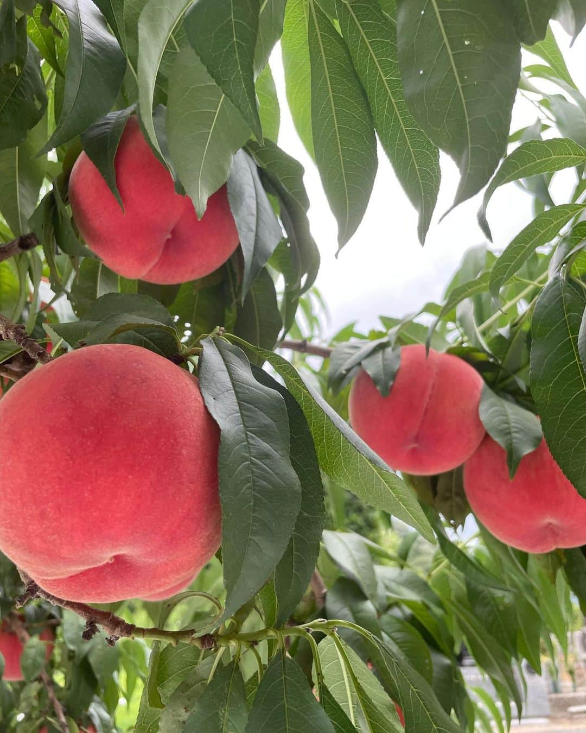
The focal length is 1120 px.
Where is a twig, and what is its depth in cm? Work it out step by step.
Location: (111, 620)
Edges: (23, 594), (212, 648)
Apparent size = sqrt((212 - 23)^2 + (648 - 594)^2) = 197 px
Actual size ≈ 8.3 cm
Distance = focal length * actual size / apparent size = 1120 * 8.3 / 197 = 47.2 cm
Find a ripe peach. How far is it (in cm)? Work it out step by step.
Location: (148, 217)
Edges: (73, 168), (221, 263)
Apparent size = sqrt((221 - 73)^2 + (263 - 168)^2) = 176 px
Actual size ≈ 8.7 cm
Distance = focal length * actual size / apparent size = 1120 * 8.7 / 176 = 55.4 cm
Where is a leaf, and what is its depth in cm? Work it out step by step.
Location: (250, 471)
Edges: (236, 347), (261, 585)
Apparent size = sqrt((261 - 236)^2 + (585 - 347)^2) = 239 px
Actual size ≈ 8.7 cm
Distance = focal length * actual size / apparent size = 1120 * 8.7 / 239 = 40.8 cm
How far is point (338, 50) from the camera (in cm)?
47.2
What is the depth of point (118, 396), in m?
0.41
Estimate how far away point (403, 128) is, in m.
0.46
